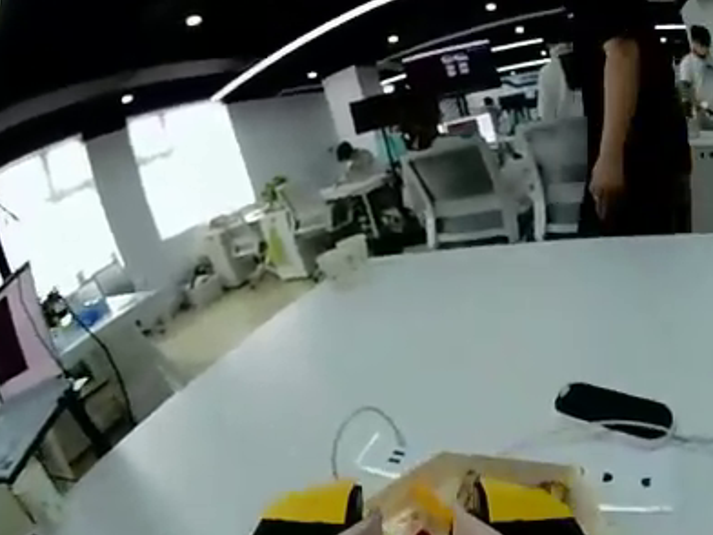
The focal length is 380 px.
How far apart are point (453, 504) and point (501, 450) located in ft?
0.256

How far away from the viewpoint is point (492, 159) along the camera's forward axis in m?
1.629

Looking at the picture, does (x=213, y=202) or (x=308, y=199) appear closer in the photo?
(x=308, y=199)

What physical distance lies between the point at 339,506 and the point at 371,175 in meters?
4.525

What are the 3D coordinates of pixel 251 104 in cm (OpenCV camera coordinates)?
(-173.3, -259.6, 562.5)

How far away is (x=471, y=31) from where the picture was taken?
4.945 meters

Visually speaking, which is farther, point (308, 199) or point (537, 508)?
point (308, 199)

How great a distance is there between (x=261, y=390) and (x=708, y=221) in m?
2.577

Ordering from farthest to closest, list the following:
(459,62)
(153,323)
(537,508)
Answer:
(153,323) → (459,62) → (537,508)

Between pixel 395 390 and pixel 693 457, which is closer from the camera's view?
pixel 693 457

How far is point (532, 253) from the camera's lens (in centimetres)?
71.5

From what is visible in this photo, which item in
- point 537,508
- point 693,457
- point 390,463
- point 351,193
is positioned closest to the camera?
point 537,508

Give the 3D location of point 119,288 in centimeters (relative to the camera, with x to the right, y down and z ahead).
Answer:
(-292.2, 17.5, 406.0)

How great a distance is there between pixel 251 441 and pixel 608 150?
88.0 centimetres

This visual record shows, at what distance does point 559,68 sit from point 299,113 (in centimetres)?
534.9

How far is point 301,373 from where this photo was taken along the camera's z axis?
1.849 ft

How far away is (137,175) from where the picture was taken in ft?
14.186

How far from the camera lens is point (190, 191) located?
4.885 m

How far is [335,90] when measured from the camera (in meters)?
5.855

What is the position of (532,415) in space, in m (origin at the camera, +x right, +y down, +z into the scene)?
(0.167, 0.143, 0.324)

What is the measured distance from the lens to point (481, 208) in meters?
1.741

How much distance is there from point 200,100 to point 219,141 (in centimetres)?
70.6

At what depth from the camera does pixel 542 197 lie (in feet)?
4.964
